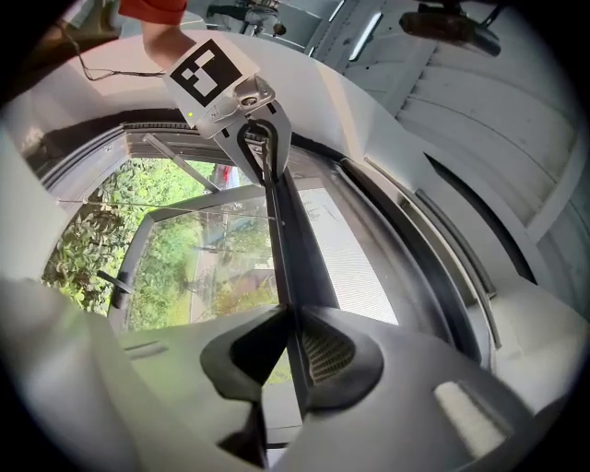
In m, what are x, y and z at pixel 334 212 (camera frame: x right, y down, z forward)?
(0.125, -0.078, 0.432)

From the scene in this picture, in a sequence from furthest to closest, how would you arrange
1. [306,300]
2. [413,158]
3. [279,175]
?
[413,158] > [279,175] > [306,300]

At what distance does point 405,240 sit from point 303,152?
38.7cm

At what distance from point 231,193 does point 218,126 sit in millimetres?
369

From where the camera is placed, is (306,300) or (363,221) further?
(363,221)

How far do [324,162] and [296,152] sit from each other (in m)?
0.113

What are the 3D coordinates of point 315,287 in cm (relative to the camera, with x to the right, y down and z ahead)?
(1.8, 4.3, 11.3)

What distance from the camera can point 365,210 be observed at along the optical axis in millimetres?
355

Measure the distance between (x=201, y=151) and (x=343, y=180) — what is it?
1.569 ft

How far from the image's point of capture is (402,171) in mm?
583

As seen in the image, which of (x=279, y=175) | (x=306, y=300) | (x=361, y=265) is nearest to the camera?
(x=306, y=300)

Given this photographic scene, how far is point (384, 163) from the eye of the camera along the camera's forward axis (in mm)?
534

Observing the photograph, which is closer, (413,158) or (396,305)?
(396,305)

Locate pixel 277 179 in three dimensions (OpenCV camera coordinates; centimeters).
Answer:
(-2.5, -8.4, 19.4)

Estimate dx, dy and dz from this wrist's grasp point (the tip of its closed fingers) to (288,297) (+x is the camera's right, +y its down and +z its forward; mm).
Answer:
(1, -2, 6)

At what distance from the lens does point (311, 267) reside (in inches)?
4.75

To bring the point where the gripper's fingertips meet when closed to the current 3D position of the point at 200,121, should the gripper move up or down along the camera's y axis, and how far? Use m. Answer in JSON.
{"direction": "up", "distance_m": 0.188}

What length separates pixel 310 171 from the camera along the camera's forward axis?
48.4cm

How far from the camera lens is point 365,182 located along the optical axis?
1.256 ft

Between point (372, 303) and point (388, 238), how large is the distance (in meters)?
0.153

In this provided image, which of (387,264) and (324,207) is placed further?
(324,207)

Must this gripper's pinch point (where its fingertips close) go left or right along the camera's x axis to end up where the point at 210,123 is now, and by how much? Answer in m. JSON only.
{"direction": "left", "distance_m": 0.092}

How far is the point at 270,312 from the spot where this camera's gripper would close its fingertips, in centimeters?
2.0

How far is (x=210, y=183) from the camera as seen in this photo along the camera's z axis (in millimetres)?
436

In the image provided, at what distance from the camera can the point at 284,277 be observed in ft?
0.396

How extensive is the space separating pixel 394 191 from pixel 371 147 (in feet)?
1.212

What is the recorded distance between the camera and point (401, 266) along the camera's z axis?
0.254 m
